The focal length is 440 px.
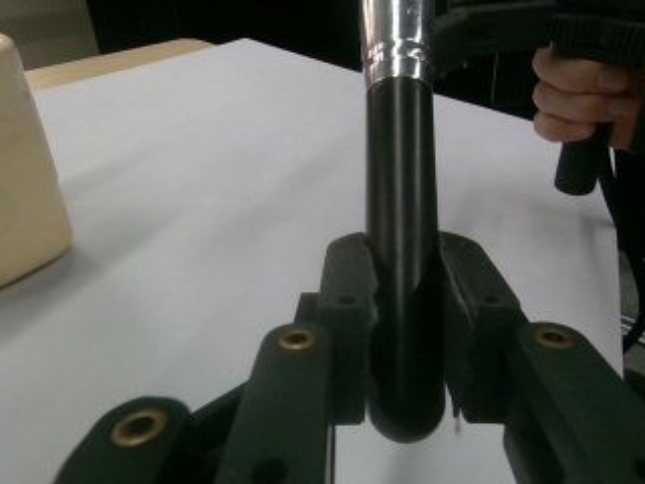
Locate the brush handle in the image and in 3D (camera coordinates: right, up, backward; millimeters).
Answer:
(400, 202), at (15, 8, -85)

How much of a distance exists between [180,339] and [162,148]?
0.193 meters

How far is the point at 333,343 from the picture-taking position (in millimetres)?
72

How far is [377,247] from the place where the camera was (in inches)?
3.51

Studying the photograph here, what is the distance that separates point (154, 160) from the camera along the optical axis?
33.6cm

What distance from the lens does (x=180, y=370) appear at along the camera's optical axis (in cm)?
19.8

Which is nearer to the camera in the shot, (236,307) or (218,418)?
(218,418)

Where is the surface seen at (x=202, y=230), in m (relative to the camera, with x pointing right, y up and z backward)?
(-0.073, 0.007, -0.277)

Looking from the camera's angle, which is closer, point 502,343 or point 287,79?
point 502,343

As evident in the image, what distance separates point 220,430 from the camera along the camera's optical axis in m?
0.067

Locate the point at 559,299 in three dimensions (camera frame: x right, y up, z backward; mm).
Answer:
(147, -36, -259)

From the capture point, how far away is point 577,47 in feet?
0.628

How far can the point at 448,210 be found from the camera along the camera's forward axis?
0.326 m

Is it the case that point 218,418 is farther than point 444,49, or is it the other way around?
point 444,49

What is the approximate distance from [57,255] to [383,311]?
0.704ft

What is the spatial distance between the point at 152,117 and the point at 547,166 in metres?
0.367

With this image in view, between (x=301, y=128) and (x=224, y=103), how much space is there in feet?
0.273

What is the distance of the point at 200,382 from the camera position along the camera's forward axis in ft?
0.637
